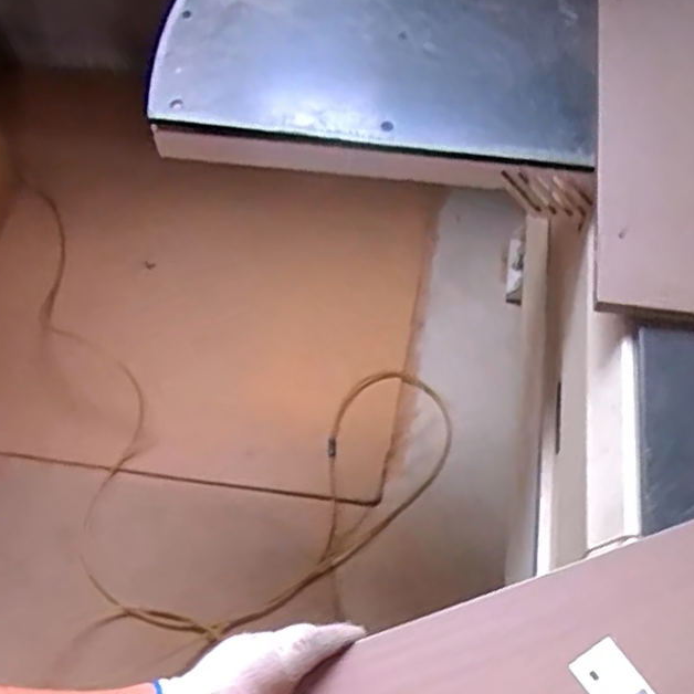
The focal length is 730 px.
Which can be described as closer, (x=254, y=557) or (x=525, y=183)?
(x=525, y=183)

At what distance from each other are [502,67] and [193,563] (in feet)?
3.493

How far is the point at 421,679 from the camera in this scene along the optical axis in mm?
526

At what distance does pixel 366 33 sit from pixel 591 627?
813 mm

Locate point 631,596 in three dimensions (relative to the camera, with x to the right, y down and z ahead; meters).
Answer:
(0.228, 0.200, 0.548)

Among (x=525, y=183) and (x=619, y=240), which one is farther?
(x=525, y=183)

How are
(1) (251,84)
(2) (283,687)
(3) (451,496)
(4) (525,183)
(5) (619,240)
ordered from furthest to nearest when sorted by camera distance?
(3) (451,496), (1) (251,84), (4) (525,183), (5) (619,240), (2) (283,687)

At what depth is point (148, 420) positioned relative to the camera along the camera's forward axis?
1.699 metres

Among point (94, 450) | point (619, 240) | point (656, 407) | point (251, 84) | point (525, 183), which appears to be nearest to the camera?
point (656, 407)

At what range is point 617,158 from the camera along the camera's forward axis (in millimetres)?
859

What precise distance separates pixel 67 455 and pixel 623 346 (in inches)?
51.53

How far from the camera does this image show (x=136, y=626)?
1.411 meters

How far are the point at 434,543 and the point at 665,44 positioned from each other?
0.901 m

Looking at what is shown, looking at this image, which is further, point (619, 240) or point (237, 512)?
point (237, 512)

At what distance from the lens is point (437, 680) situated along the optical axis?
0.524 m

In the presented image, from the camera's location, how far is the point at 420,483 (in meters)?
1.530

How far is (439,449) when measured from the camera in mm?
1554

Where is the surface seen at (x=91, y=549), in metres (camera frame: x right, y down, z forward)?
(-0.520, 0.419, 1.465)

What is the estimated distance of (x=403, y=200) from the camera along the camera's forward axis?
1.972 metres

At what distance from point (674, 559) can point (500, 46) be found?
69.9cm

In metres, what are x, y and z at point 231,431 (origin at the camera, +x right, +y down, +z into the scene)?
(-0.263, 0.203, 1.673)

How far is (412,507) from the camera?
4.896ft

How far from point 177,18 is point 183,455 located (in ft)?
2.961
